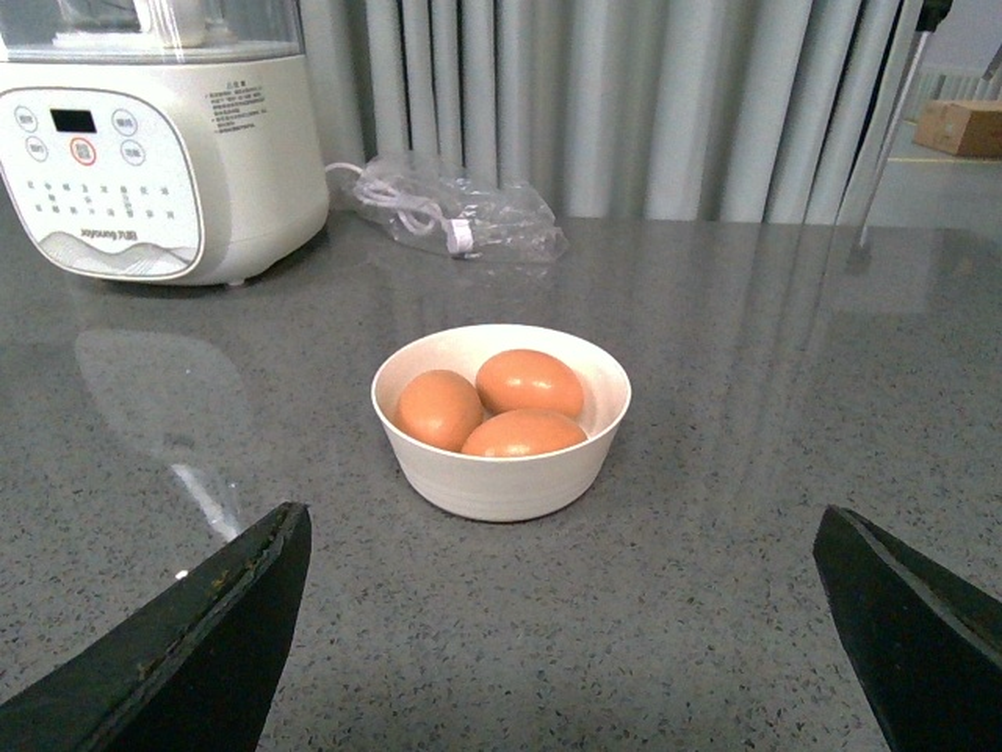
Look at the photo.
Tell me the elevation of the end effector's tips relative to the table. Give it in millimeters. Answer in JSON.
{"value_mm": 125}
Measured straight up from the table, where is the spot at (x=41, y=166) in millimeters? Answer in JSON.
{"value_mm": 105}
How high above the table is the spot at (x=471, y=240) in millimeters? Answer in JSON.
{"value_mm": 19}
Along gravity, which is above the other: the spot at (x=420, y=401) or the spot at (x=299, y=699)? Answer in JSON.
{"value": "spot at (x=420, y=401)"}
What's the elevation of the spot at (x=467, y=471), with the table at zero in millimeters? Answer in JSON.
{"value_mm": 38}
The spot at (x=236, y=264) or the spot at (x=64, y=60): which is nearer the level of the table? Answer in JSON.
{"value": "spot at (x=236, y=264)"}
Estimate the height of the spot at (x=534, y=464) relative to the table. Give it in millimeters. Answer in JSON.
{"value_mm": 42}
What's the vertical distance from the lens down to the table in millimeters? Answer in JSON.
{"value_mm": 195}
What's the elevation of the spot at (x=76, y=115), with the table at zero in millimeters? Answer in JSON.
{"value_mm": 139}
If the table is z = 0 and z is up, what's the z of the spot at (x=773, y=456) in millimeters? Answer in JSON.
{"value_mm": 0}
